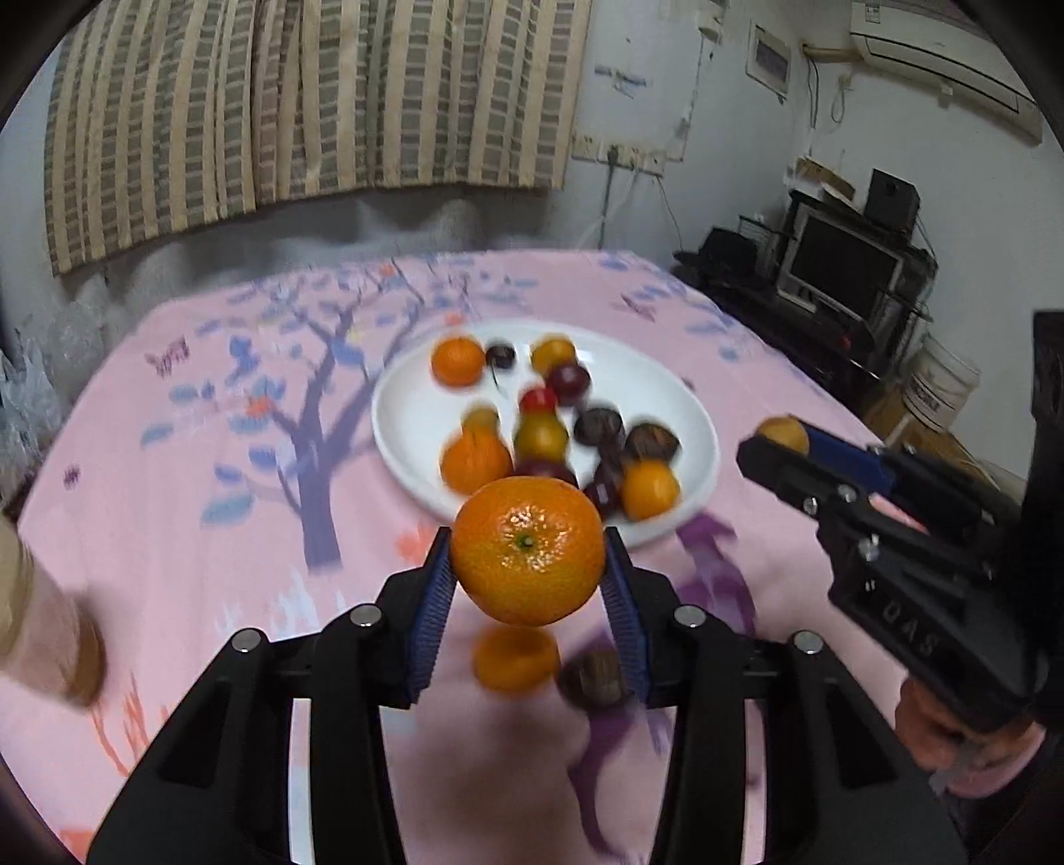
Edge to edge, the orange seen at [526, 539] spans 4 cm.
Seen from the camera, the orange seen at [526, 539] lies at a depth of 10 cm.
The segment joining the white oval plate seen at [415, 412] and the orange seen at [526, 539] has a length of 23 cm.
